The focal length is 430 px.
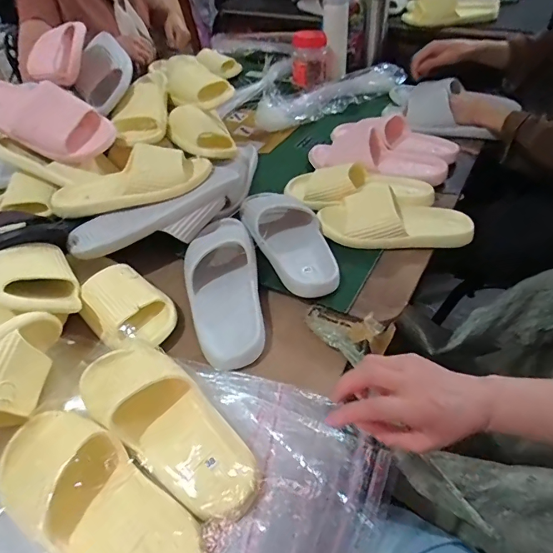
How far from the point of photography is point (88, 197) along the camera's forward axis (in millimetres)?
684

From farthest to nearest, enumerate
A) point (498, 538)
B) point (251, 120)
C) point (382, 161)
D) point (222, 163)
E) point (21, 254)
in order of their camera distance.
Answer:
point (251, 120) → point (382, 161) → point (222, 163) → point (21, 254) → point (498, 538)

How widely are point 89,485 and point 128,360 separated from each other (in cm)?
14.4

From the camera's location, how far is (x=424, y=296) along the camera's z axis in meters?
1.43

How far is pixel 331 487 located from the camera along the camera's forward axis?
0.43 meters

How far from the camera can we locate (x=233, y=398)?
500 mm

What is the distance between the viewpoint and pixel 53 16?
3.749 ft

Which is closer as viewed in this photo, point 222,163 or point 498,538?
point 498,538

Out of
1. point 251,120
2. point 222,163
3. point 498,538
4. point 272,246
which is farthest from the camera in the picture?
point 251,120

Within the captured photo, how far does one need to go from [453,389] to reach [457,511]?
0.716 ft

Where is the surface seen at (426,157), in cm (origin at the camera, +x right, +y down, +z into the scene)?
(29.0, -23.0, 83.5)

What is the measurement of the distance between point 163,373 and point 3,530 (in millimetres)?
202

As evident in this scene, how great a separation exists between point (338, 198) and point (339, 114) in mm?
459

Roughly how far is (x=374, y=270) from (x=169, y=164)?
354 mm

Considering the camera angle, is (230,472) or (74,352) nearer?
(230,472)

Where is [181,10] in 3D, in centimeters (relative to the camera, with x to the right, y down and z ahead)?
(-41.4, -116.3, 189.2)

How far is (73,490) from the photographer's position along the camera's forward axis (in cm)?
39.8

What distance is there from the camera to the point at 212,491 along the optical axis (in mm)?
419

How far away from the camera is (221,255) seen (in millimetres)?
666

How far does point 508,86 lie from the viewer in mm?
1051

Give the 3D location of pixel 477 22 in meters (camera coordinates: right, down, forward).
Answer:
(0.512, -0.647, 1.103)

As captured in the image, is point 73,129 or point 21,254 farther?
point 73,129

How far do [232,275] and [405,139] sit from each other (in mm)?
513
